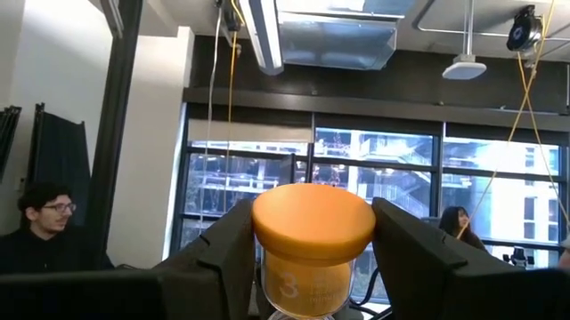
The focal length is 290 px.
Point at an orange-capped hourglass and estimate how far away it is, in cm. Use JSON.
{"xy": [313, 219], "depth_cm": 9.9}
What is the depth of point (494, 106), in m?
3.63
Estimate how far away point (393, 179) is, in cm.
365.4
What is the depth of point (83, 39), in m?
2.72
